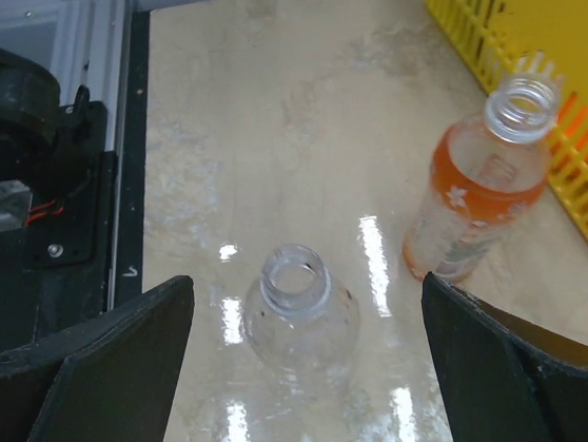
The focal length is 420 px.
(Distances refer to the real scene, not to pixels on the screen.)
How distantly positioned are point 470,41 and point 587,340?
1.025 feet

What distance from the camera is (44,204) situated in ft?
1.417

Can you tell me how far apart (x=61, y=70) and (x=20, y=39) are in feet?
0.313

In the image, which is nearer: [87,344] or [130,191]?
[87,344]

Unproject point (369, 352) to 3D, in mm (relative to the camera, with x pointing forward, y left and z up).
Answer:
(352, -65, -114)

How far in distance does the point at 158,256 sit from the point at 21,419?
36.3 centimetres

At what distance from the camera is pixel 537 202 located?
391 millimetres

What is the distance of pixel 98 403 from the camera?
3.32 inches

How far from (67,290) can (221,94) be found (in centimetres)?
26.7

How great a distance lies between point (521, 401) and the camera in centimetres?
7.6

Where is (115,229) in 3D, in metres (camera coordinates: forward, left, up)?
(0.433, 0.184, -0.009)

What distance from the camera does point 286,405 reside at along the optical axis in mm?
342

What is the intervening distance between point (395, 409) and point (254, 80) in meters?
0.381

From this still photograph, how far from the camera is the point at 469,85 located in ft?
1.496

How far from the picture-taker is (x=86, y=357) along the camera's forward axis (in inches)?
3.16

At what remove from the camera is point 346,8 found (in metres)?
0.526

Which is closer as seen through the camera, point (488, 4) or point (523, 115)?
point (523, 115)

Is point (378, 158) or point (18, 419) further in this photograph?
point (378, 158)

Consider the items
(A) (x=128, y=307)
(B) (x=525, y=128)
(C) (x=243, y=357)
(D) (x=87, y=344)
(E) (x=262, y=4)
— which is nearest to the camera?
(D) (x=87, y=344)

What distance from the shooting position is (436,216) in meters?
0.260

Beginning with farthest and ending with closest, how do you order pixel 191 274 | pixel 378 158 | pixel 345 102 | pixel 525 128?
pixel 345 102 > pixel 378 158 > pixel 191 274 > pixel 525 128

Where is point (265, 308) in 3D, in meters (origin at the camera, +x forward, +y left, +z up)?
(0.194, 0.013, -0.041)

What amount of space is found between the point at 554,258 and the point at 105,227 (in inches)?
17.10
